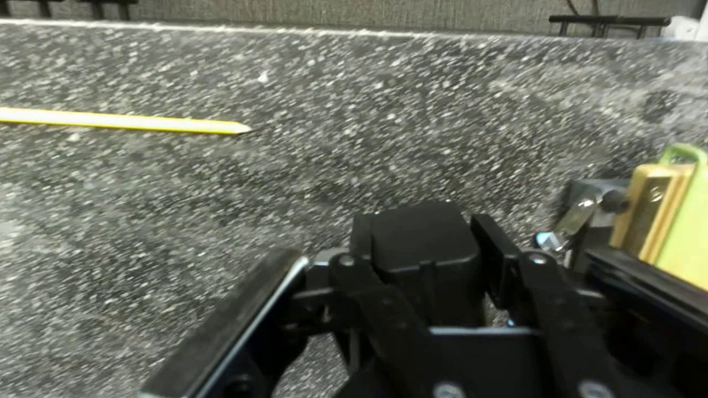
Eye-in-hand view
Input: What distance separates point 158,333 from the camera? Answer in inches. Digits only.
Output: 13.0
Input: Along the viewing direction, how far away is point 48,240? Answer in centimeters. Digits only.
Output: 28.5
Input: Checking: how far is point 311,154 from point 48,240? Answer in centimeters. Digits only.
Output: 19.4
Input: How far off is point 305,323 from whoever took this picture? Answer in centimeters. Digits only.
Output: 11.5
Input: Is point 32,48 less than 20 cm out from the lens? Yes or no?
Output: No
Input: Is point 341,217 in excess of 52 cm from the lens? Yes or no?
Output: No
